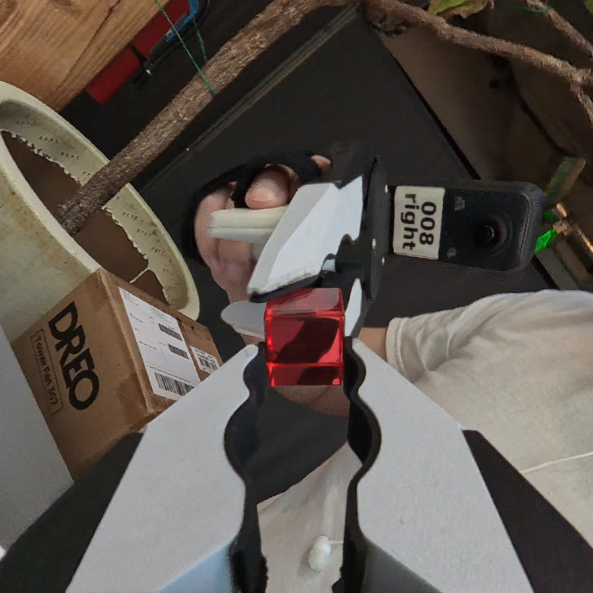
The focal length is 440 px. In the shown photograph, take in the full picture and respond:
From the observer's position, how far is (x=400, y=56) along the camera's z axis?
4.757m

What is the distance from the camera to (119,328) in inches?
18.93

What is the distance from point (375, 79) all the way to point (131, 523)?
2.201 m

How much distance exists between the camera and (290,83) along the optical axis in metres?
2.165

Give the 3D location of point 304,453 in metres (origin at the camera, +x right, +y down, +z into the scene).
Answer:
(0.031, 0.702, 1.831)

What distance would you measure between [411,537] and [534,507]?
2.4 centimetres

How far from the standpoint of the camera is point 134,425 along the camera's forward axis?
42.3cm

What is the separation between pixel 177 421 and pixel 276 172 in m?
0.157

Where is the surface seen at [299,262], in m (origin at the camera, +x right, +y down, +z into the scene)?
(0.001, -0.010, 0.154)

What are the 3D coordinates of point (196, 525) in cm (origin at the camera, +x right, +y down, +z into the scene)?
(-1.7, 3.9, 6.8)

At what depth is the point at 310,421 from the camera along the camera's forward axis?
1865 millimetres

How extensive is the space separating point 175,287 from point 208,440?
1.134m

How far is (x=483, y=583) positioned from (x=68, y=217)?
1.092 meters

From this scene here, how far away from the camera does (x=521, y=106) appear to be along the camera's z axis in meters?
3.091

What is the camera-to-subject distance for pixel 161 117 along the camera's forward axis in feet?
3.194

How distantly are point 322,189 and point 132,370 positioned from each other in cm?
34.7

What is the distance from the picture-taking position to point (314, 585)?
0.244 meters

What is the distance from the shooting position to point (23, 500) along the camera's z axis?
309mm
